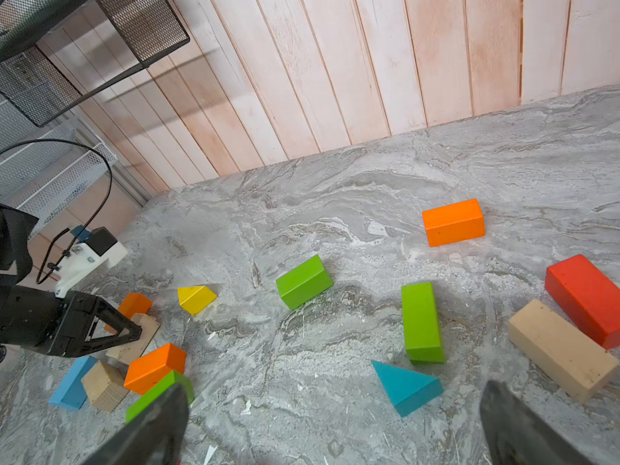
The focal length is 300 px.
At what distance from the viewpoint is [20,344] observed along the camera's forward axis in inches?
13.83

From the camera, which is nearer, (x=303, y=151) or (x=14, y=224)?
(x=14, y=224)

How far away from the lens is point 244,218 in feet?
1.912

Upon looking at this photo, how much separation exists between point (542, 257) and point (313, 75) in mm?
432

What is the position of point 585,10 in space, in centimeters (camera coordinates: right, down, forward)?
(33.7, -25.2, 33.1)

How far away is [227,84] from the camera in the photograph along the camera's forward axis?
59.8 cm

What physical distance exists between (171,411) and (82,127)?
873 mm

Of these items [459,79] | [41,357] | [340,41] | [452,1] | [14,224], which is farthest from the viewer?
[41,357]

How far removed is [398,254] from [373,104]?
282 millimetres

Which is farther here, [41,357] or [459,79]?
[41,357]

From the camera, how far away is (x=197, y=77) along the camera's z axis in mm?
613

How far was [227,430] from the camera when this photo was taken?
0.313 meters

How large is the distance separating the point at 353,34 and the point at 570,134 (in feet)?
1.074

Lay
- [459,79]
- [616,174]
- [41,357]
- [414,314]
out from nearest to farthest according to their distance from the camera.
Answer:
[414,314] < [616,174] < [459,79] < [41,357]

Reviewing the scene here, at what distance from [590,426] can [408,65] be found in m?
0.451

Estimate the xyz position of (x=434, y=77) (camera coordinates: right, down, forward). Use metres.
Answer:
(0.195, -0.225, 0.445)

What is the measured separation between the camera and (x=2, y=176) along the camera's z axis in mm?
628

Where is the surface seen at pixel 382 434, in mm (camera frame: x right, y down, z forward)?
(61, 154, 242)

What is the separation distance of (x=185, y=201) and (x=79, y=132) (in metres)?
0.274

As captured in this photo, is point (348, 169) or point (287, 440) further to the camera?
point (348, 169)

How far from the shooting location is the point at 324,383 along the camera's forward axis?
29.5 cm

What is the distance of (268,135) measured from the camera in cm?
64.3

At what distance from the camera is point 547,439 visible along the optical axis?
64 millimetres
